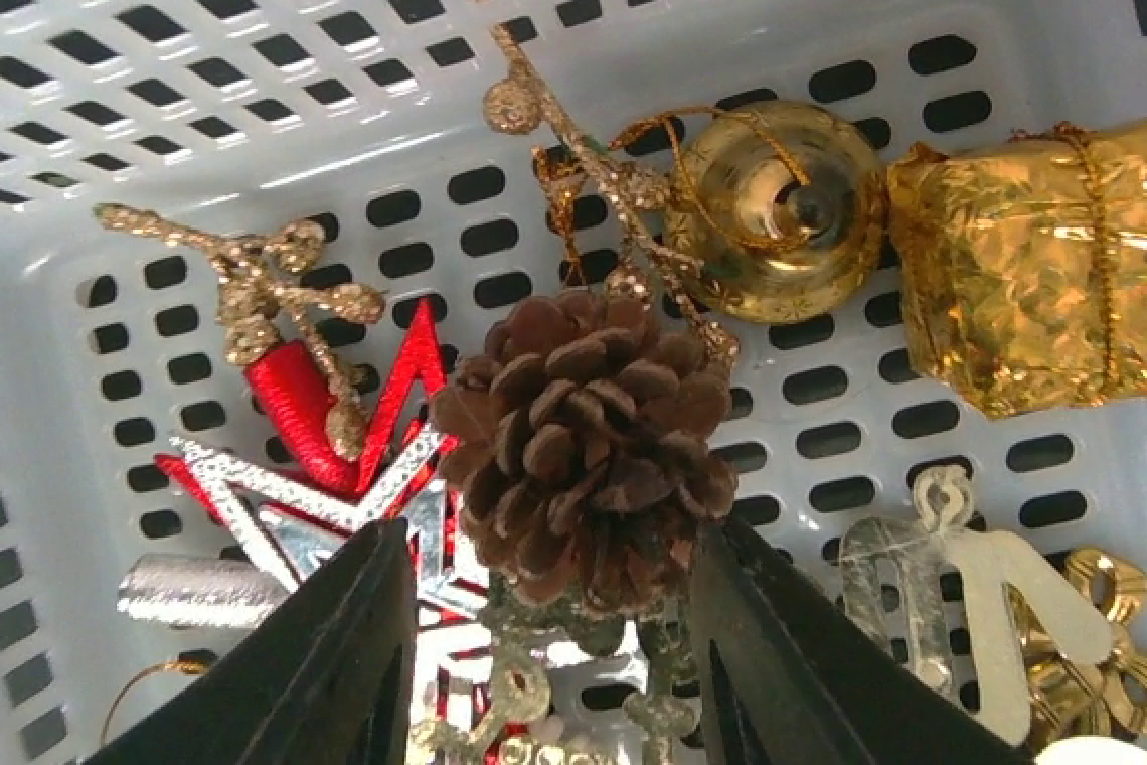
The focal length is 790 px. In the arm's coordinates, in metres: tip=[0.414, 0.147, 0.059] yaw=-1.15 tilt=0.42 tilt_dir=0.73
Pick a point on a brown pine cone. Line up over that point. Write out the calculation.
Brown pine cone: pixel (580, 443)
Spot straight below the gripper: (559, 543)
Offset right in the image ≈ 0.003 m
Offset up in the image ≈ 0.013 m
Image right, in the arm's axes = (cos(yaw), sin(yaw)) = (cos(-1.15), sin(-1.15)) = (0.408, -0.913)
Image up, in the arm's axes = (-sin(yaw), cos(yaw)) = (0.913, 0.408)
Move = offset right × image right + offset up × image up = 0.003 × (0.408, -0.913) + 0.013 × (0.913, 0.408) = (0.013, 0.003) m
Goal = tip + move = (0.414, 0.147) + (0.013, 0.003) = (0.427, 0.150) m
Distance to move = √(0.013² + 0.003²) = 0.013 m
Lined up before the move (within 0.02 m)? 0.013 < 0.02, so yes
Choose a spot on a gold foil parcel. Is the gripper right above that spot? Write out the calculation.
Gold foil parcel: pixel (1023, 272)
Spot straight below the gripper: (559, 543)
Offset right in the image ≈ 0.056 m
Offset up in the image ≈ 0.035 m
Image right, in the arm's axes = (cos(yaw), sin(yaw)) = (cos(-1.15), sin(-1.15)) = (0.408, -0.913)
Image up, in the arm's axes = (-sin(yaw), cos(yaw)) = (0.913, 0.408)
Move = offset right × image right + offset up × image up = 0.056 × (0.408, -0.913) + 0.035 × (0.913, 0.408) = (0.055, -0.037) m
Goal = tip + move = (0.414, 0.147) + (0.055, -0.037) = (0.469, 0.110) m
Distance to move = √(0.055² + (-0.037)²) = 0.066 m
Lined up (within 0.02 m)? 0.066 ≥ 0.02, so no
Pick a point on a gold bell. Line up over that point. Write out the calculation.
Gold bell: pixel (771, 212)
Spot straight below the gripper: (559, 543)
Offset right in the image ≈ 0.027 m
Offset up in the image ≈ 0.043 m
Image right, in the arm's axes = (cos(yaw), sin(yaw)) = (cos(-1.15), sin(-1.15)) = (0.408, -0.913)
Image up, in the arm's axes = (-sin(yaw), cos(yaw)) = (0.913, 0.408)
Move = offset right × image right + offset up × image up = 0.027 × (0.408, -0.913) + 0.043 × (0.913, 0.408) = (0.050, -0.007) m
Goal = tip + move = (0.414, 0.147) + (0.050, -0.007) = (0.464, 0.140) m
Distance to move = √(0.050² + (-0.007)²) = 0.050 m
Lined up before the move (within 0.02 m)? 0.050 ≥ 0.02, so no
